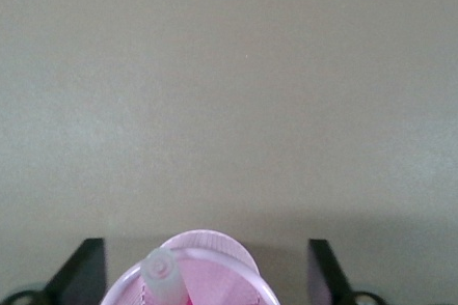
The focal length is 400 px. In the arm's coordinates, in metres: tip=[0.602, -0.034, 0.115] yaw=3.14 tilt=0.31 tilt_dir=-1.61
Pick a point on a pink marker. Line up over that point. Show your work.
Pink marker: pixel (160, 271)
Going straight down, the gripper lands at: (208, 264)
Gap right in the image ≈ -0.019 m
Gap up in the image ≈ -0.001 m
Image right, in the arm's axes = (cos(yaw), sin(yaw)) = (cos(3.14), sin(3.14)) = (-1.000, 0.002)
Image up, in the arm's axes = (-sin(yaw), cos(yaw)) = (-0.002, -1.000)
Move = gap right · image right + gap up · image up = -0.019 · (-1.000, 0.002) + (-0.001) · (-0.002, -1.000) = (0.019, 0.001) m
New position = tip + move = (0.602, -0.034) + (0.019, 0.001) = (0.621, -0.033) m
Distance to move = √(0.019² + 0.001²) = 0.019 m
Lined up before moving (within 0.02 m)? 0.019 < 0.02, so yes
